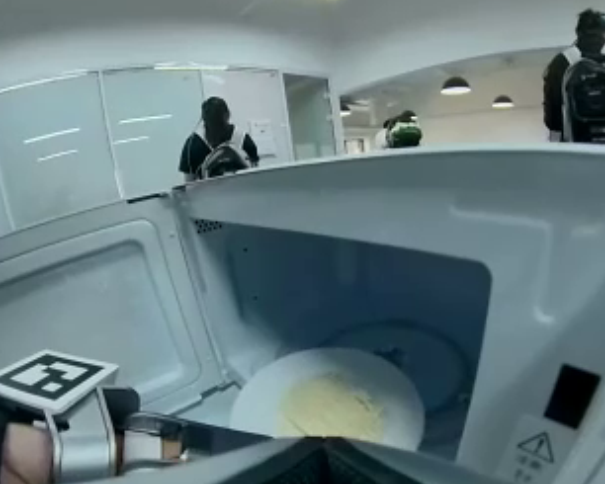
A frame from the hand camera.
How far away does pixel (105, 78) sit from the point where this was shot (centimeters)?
roughly 259 cm
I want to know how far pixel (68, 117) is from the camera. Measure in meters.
roughly 2.42 m
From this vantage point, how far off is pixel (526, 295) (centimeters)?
roughly 7 cm
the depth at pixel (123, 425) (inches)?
roughly 6 in
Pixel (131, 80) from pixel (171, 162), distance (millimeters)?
roughly 966 mm
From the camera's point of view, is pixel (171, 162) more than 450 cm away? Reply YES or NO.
NO
